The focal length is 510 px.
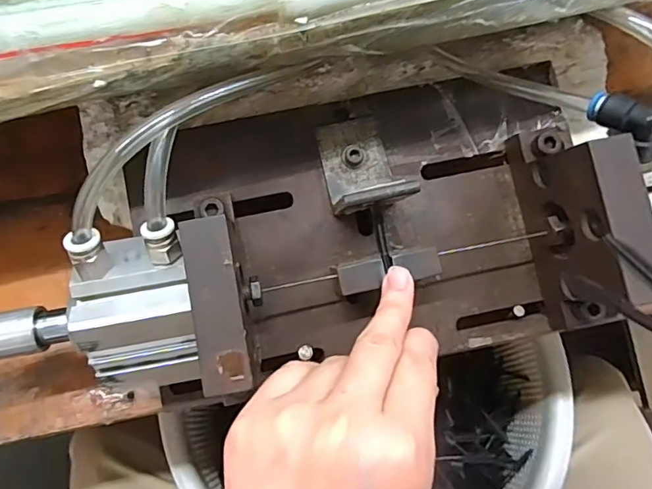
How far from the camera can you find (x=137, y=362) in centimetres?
22.9

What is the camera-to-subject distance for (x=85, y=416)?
0.281m

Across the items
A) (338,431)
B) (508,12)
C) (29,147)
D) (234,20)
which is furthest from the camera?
(29,147)

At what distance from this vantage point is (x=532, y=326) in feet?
0.946

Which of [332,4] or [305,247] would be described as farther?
[305,247]

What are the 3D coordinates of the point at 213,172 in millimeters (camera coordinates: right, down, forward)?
(-73, -48, 322)

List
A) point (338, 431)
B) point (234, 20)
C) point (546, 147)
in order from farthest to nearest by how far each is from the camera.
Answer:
point (546, 147)
point (234, 20)
point (338, 431)

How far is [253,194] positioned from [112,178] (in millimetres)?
84

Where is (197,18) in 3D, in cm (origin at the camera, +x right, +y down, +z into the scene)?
(-5.1, -8.9, 19.0)

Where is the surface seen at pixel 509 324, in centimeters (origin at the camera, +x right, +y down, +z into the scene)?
(9.8, 4.2, 28.9)

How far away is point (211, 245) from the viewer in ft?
0.667

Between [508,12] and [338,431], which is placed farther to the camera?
[508,12]

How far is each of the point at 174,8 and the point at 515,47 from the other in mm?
214

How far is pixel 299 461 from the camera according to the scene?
0.555 ft

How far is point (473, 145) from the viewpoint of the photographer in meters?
0.288

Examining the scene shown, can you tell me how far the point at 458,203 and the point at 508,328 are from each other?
72 millimetres

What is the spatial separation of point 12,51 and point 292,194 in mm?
147

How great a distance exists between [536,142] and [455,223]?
0.058 m

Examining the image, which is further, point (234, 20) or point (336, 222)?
point (336, 222)

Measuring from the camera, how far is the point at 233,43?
0.197 metres

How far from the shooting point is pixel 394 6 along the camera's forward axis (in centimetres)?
20.3

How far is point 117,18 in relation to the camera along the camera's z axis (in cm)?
18.4

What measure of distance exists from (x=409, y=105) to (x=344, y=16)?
0.309 ft
